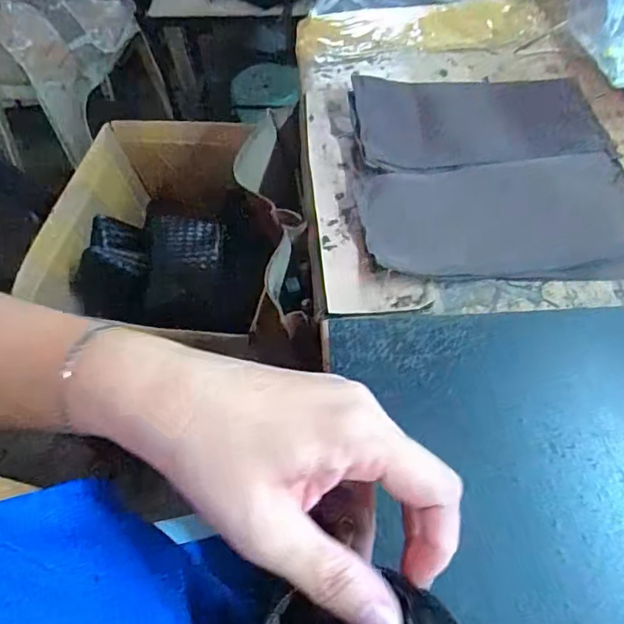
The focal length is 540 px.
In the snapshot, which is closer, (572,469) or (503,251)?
(572,469)

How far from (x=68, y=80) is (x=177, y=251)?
2.927ft

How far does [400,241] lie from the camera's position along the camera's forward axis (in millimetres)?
444

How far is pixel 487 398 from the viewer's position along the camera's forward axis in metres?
0.362

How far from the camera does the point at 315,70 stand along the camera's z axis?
62.0 centimetres

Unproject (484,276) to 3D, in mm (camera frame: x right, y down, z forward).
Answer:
(139, -29, 439)

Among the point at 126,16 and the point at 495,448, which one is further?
the point at 126,16

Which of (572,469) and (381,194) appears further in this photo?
(381,194)

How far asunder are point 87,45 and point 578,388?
4.840ft

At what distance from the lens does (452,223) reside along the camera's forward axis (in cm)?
46.2

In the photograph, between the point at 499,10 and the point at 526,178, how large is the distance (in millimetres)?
319

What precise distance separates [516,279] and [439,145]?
0.157m

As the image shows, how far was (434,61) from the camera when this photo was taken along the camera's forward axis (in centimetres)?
61.6

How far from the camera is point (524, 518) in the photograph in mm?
315

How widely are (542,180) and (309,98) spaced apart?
0.258m

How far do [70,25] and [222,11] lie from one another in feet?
1.212

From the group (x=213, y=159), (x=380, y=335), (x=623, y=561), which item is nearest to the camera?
(x=623, y=561)

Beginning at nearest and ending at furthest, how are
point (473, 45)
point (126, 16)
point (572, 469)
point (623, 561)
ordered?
1. point (623, 561)
2. point (572, 469)
3. point (473, 45)
4. point (126, 16)

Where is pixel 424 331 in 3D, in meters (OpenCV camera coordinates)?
(0.081, 0.014, 0.390)

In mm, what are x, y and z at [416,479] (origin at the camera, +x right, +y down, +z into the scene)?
(37, 60, 194)

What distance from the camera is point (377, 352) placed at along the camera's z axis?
1.249 ft

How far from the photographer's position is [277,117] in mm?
602

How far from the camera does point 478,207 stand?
0.472 metres
